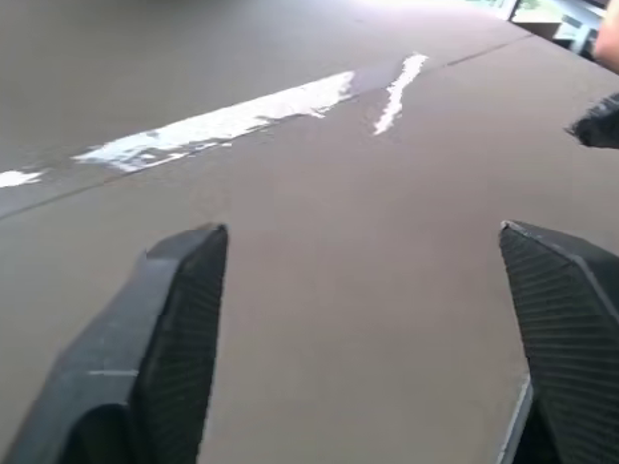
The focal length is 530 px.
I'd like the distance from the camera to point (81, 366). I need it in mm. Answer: Around 63 mm
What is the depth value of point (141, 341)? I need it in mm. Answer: Around 64 mm
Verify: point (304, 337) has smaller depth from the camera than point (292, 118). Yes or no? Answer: Yes
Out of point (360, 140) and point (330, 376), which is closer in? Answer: Point (330, 376)
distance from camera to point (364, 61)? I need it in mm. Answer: Around 383 mm
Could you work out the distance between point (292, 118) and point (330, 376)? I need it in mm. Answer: Around 163 mm
